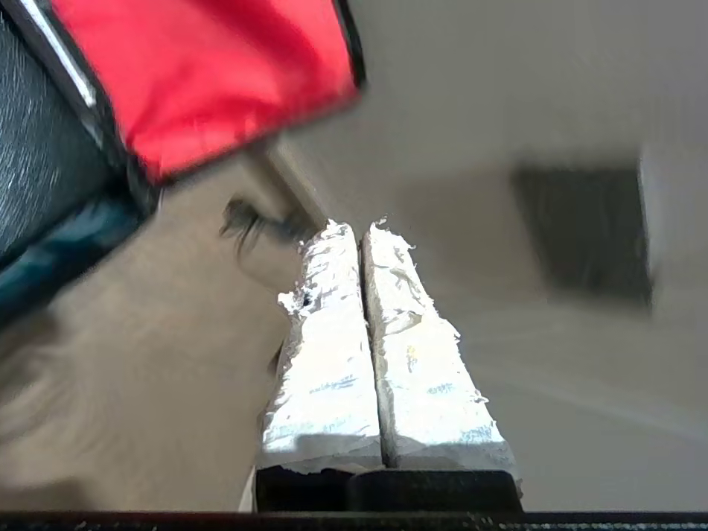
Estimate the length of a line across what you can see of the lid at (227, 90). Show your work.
Physical size ≈ 19.0 cm
Edges: (104, 90), (356, 90)
Size in the image = 356 - 104 = 252 px
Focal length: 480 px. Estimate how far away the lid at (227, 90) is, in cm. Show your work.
Distance = focal length · physical size / size in the image = 480 · 19.0 / 252 = 36.2 cm
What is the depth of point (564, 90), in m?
0.332
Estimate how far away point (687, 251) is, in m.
0.392
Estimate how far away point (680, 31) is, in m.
0.269
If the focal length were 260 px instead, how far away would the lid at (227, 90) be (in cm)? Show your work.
Distance = focal length · physical size / size in the image = 260 · 19.0 / 252 = 19.6 cm
